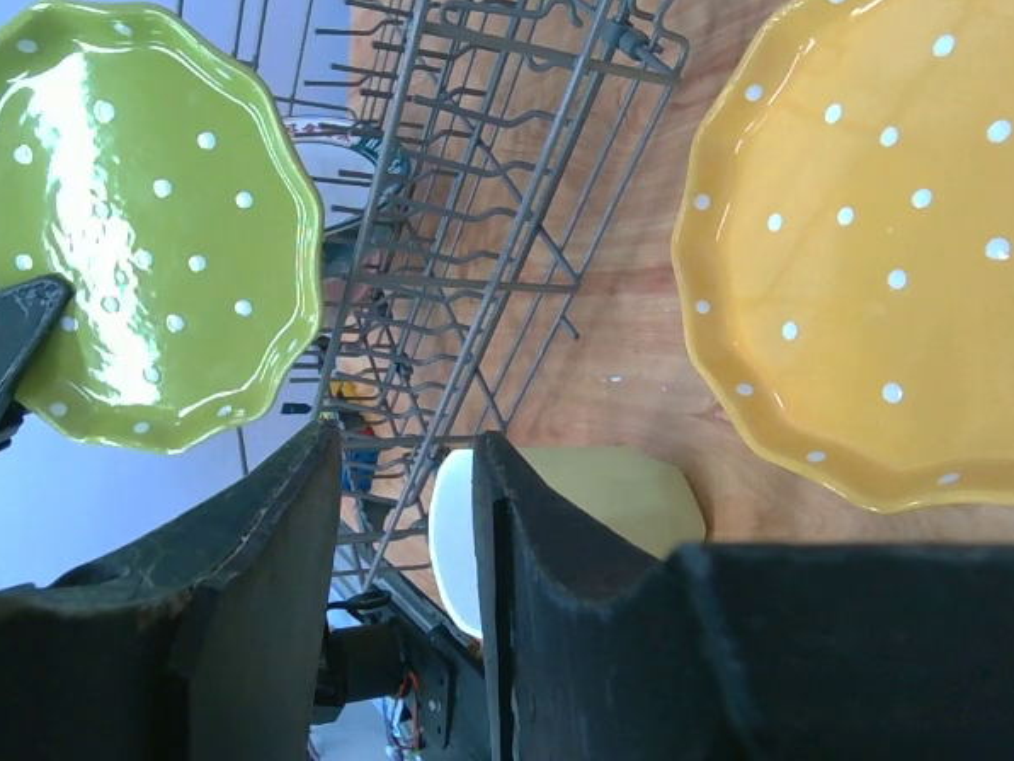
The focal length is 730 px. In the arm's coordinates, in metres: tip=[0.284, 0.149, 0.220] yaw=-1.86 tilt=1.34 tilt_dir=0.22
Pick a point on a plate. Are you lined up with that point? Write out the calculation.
Plate: at (113, 174)
Going straight down, the gripper lands at: (970, 437)
Gap right in the image ≈ -0.200 m
Gap up in the image ≈ 0.120 m
Image right, in the arm's axes = (cos(yaw), sin(yaw)) = (cos(-1.86), sin(-1.86)) = (-0.285, -0.958)
Image up, in the arm's axes = (-sin(yaw), cos(yaw)) = (0.958, -0.285)
Move = gap right × image right + gap up × image up = -0.200 × (-0.285, -0.958) + 0.120 × (0.958, -0.285) = (0.172, 0.157) m
Goal = tip + move = (0.284, 0.149) + (0.172, 0.157) = (0.456, 0.306) m
Distance to move = √(0.172² + 0.157²) = 0.233 m
Lined up (within 0.02 m)? 0.233 ≥ 0.02, so no
